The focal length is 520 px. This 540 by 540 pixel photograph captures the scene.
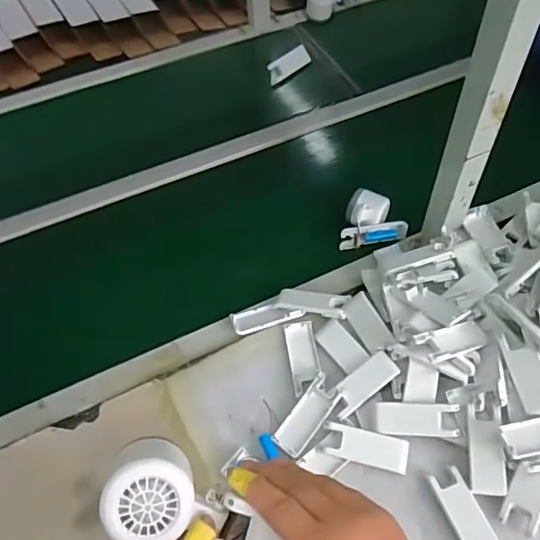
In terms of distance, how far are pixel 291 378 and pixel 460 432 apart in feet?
0.702

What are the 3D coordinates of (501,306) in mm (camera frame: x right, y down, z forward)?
(291, 46, 651)

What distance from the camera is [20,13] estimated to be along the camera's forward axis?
1044 mm

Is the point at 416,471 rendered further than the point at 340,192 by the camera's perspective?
No

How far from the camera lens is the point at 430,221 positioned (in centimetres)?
75.5

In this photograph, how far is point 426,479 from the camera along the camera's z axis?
599 millimetres

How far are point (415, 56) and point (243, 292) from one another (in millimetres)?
672

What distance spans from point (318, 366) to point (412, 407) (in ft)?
0.418

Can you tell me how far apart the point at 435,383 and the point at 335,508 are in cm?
36.0

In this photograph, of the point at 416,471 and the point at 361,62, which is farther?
the point at 361,62

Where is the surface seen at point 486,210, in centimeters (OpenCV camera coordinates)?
(32.0, -8.8, 76.6)

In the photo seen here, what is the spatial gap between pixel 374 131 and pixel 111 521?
0.770 m

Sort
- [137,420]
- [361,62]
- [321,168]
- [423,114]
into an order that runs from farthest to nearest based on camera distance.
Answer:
[361,62] > [321,168] > [423,114] > [137,420]

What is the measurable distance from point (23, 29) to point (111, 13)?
17.4 cm

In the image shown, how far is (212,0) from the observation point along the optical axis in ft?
3.619

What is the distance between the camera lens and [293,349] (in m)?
0.698

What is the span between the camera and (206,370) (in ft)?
2.265

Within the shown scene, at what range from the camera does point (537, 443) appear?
570 mm

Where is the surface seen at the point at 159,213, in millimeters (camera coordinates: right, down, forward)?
(-200, -103, 939)

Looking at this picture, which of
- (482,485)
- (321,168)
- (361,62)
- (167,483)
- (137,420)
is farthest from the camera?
(361,62)

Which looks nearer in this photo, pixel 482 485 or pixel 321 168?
pixel 482 485

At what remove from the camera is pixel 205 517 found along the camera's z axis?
341mm

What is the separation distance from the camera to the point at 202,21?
3.608 ft
